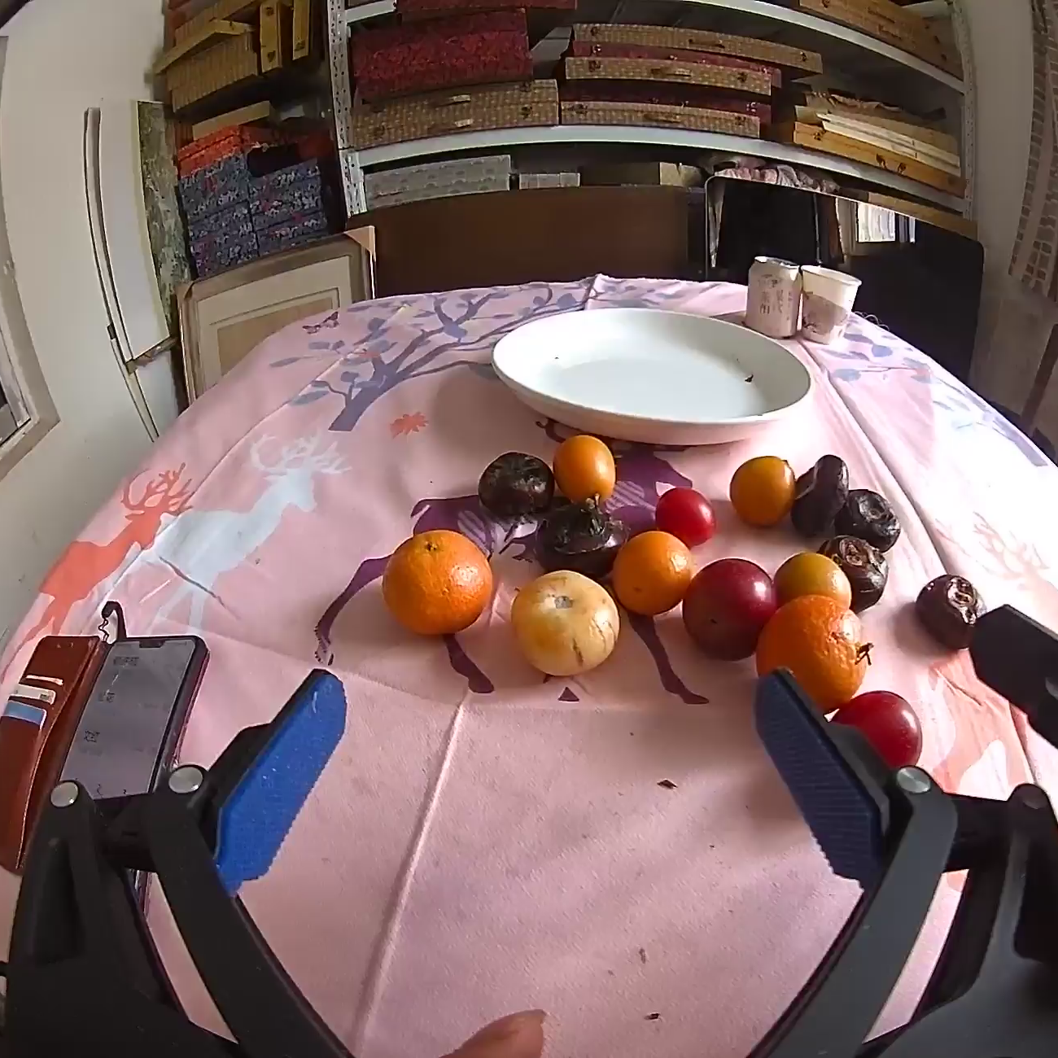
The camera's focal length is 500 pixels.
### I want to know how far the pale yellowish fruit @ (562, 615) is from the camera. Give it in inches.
Roughly 7 inches.

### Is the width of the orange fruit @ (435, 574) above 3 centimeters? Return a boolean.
true

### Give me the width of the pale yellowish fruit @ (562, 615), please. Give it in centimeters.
My estimate is 4 centimeters.

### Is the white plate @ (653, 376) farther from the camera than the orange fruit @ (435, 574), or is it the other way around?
The white plate is more distant.

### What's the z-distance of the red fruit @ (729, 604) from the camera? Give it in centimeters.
That's 18 centimeters.

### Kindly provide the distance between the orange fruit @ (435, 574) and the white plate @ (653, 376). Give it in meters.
~0.29 meters

